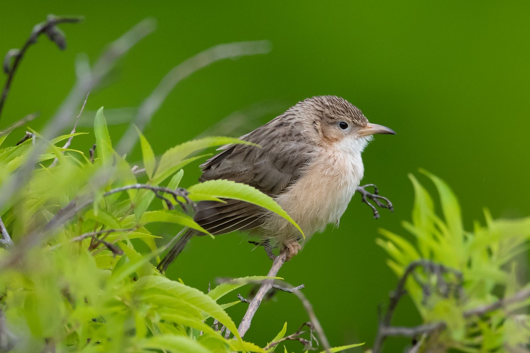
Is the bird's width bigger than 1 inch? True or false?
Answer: true
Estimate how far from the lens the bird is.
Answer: Estimated at 18 inches.
